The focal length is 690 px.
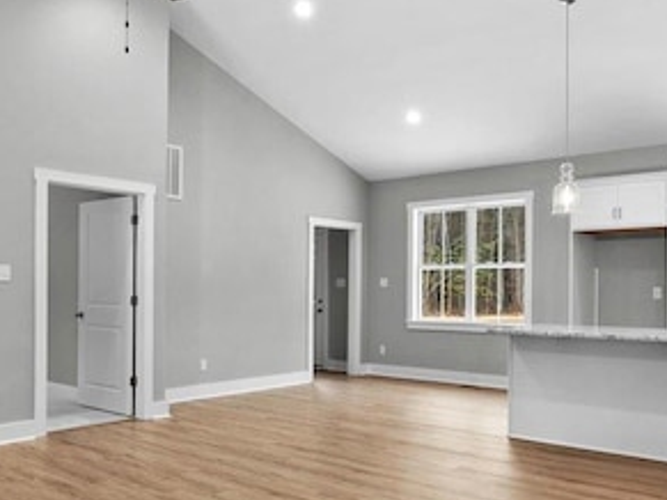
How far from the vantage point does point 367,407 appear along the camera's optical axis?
6971 millimetres

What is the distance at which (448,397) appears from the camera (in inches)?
301

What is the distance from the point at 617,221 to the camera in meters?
7.42

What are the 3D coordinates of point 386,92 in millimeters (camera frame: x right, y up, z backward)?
(556, 1678, -7641)

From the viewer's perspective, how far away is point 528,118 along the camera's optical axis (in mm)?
7544

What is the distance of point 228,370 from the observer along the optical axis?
771cm

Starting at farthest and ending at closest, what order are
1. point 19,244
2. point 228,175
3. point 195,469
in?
point 228,175 → point 19,244 → point 195,469

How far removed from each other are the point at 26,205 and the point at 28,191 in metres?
0.11

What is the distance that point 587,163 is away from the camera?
7973mm

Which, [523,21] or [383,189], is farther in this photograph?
[383,189]

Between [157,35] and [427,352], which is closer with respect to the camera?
[157,35]

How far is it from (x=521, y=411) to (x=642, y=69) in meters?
3.28

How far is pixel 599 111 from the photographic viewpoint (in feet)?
23.4

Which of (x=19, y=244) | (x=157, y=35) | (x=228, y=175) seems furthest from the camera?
(x=228, y=175)

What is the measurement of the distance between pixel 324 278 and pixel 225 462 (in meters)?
5.83

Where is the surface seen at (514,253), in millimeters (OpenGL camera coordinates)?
(2222, -59, -8676)

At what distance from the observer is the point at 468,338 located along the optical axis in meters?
8.86

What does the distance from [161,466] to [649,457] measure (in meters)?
3.37

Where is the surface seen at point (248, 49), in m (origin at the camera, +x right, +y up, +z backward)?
(-0.90, 2.08, -7.36)

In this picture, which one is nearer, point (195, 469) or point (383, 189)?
point (195, 469)

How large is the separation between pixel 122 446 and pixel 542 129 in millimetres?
5390

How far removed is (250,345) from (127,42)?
11.7ft

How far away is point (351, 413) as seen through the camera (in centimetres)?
657
